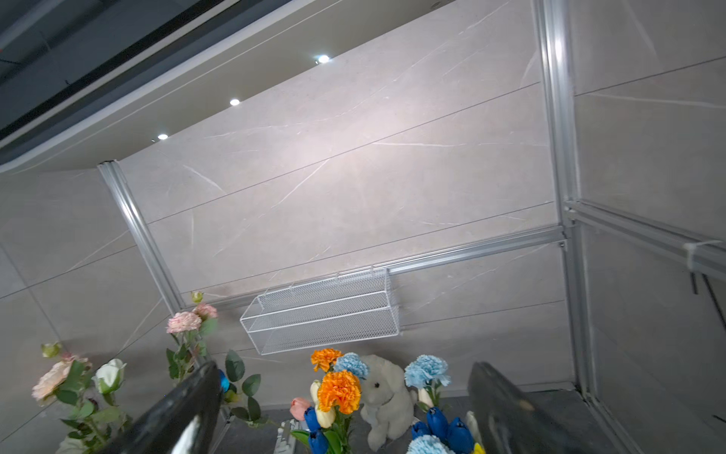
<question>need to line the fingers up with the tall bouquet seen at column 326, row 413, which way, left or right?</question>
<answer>left</answer>
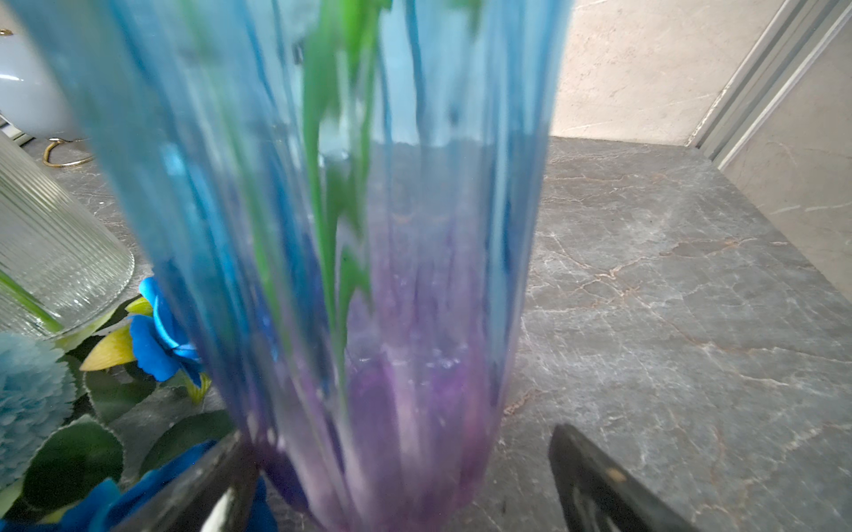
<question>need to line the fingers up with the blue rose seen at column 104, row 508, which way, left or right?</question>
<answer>left</answer>
